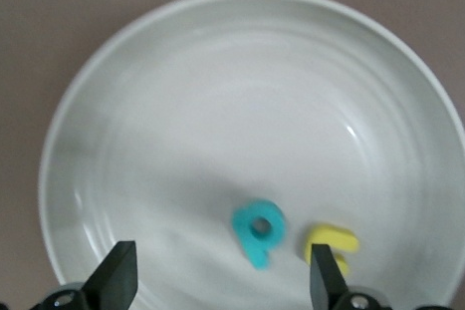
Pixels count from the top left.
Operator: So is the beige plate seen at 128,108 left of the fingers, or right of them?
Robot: Left.
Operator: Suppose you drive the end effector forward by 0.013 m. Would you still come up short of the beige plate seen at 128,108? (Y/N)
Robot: Y.
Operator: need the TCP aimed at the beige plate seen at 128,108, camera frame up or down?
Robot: Up.
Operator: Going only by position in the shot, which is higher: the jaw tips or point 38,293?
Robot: The jaw tips.
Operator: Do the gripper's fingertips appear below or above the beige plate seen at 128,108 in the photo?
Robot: Below.
